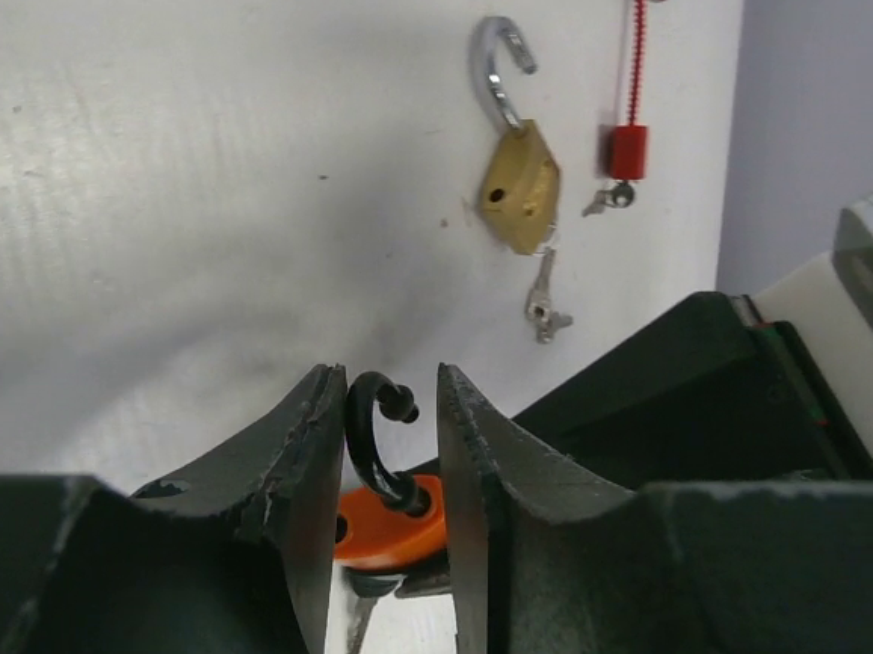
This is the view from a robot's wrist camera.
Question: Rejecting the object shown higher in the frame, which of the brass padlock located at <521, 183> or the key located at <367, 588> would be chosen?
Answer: the key

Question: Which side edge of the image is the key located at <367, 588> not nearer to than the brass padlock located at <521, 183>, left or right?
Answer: right

